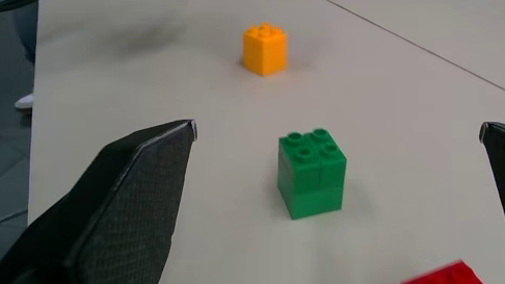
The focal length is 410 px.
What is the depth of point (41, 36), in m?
0.447
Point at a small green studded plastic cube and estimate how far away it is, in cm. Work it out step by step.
Pixel: (311, 160)
Endpoints: (311, 132), (311, 214)
Apparent size = 214 - 132 = 82 px
Real size ≈ 4.8 cm
Depth = focal length * real size / apparent size = 410 * 4.8 / 82 = 24.0 cm
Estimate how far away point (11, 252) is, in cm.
5.4
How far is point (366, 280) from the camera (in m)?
0.202
